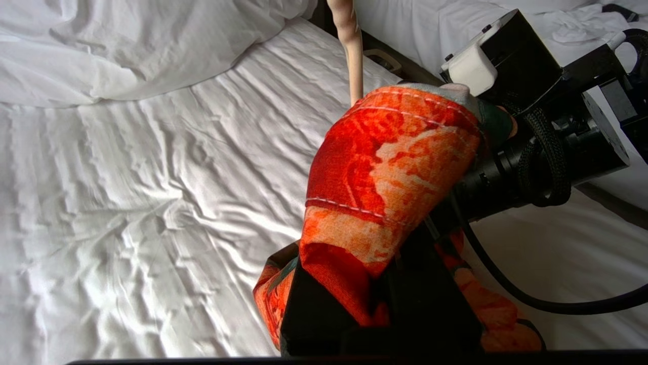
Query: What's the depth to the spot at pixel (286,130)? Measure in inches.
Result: 27.0 in
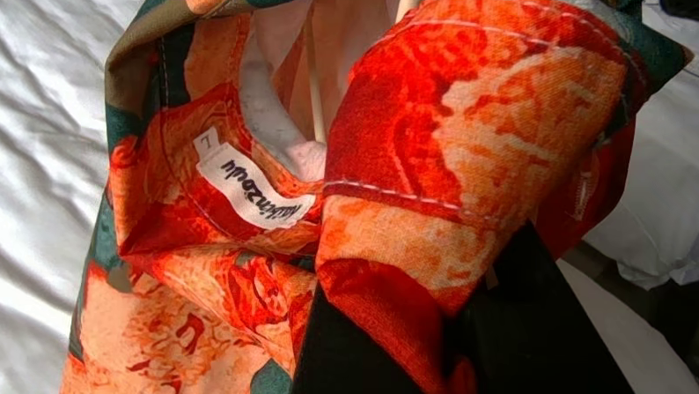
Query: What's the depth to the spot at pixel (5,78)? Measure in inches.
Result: 22.7 in
